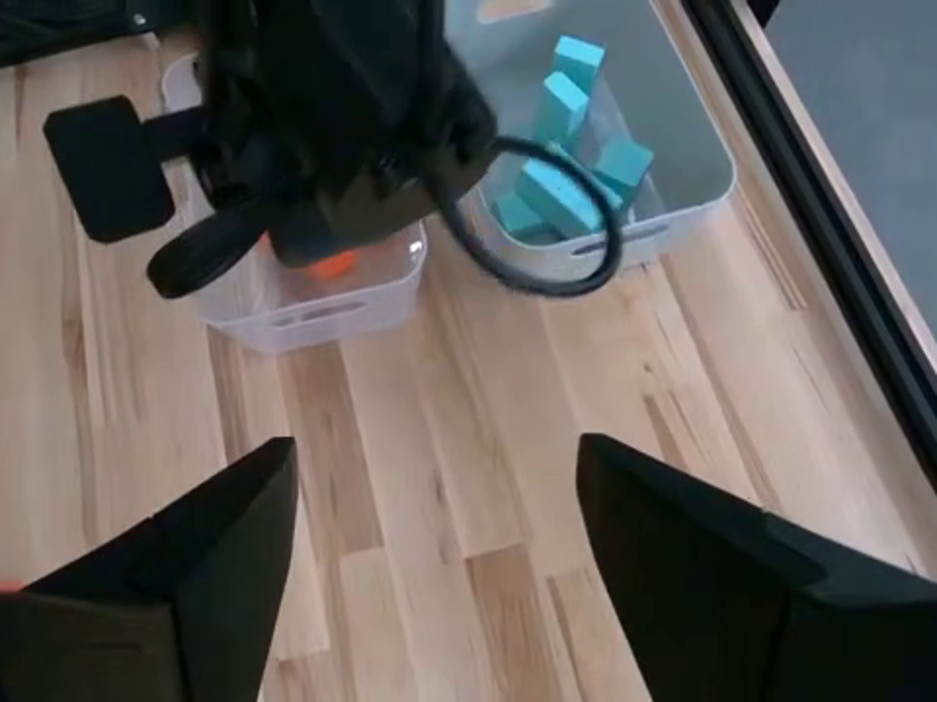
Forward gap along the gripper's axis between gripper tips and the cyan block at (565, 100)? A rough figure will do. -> About 34 centimetres
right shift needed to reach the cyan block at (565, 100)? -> Yes
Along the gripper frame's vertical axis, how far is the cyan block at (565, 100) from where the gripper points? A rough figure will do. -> Up by 7 centimetres
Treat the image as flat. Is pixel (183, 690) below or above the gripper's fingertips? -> Below
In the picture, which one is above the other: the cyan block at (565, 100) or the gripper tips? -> The cyan block at (565, 100)
